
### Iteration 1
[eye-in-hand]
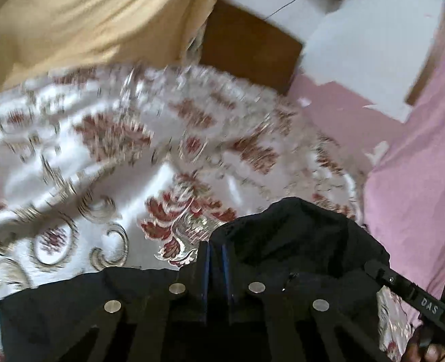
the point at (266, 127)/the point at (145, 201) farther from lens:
The point at (266, 127)

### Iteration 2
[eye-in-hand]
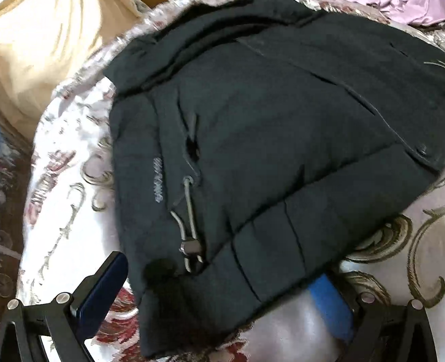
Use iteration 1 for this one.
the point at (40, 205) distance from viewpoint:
16.8 centimeters
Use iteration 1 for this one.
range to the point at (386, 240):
49.1 centimeters
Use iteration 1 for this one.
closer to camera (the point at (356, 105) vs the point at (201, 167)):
The point at (201, 167)
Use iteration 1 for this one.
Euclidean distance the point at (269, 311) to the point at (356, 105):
121.9 centimeters
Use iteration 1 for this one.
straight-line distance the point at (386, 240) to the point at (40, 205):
81.4 centimeters
